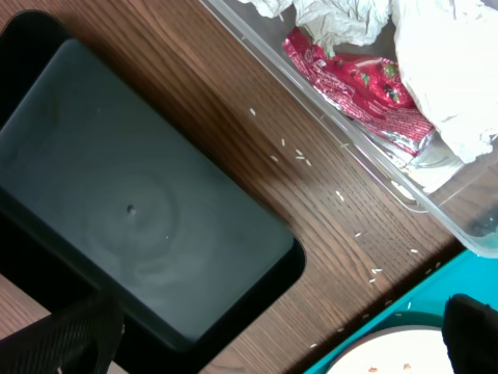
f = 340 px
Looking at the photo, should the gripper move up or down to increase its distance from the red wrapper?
down
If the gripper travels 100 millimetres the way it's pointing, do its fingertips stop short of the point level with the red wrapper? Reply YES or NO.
YES
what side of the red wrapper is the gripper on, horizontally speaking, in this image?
left
